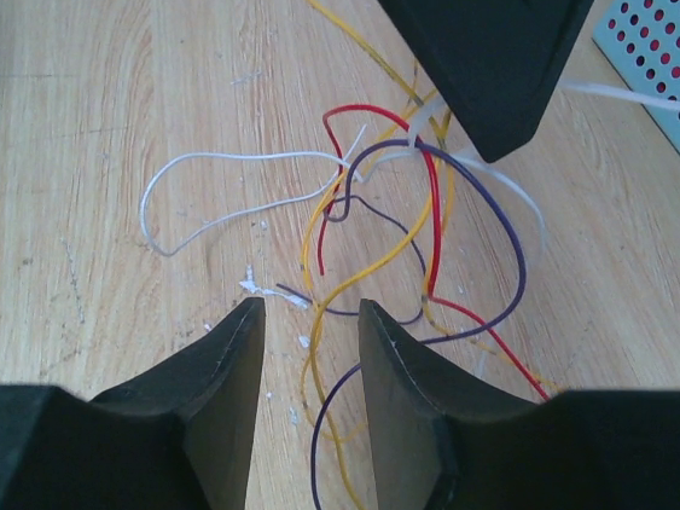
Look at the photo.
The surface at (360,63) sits 14.4 inches from the camera.
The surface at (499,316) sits 11.2 inches from the camera.
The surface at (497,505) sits 1.9 inches from the camera.
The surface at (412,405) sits 2.8 inches from the camera.
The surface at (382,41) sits 15.1 inches from the camera.
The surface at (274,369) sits 9.7 inches from the camera.
